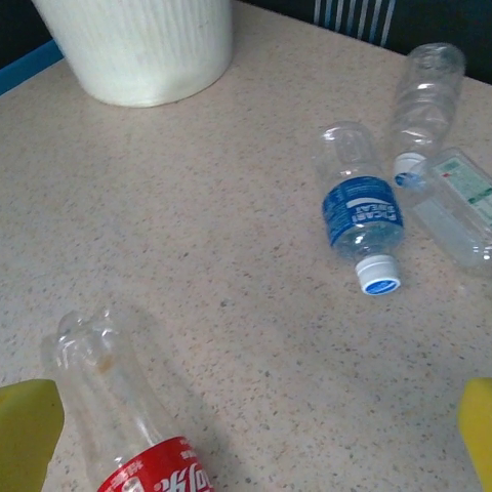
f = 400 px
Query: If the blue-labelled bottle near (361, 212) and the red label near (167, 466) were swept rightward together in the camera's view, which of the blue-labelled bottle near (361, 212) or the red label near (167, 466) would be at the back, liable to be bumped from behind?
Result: the red label
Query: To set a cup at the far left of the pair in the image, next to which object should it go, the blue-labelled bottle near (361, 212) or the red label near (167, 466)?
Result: the red label
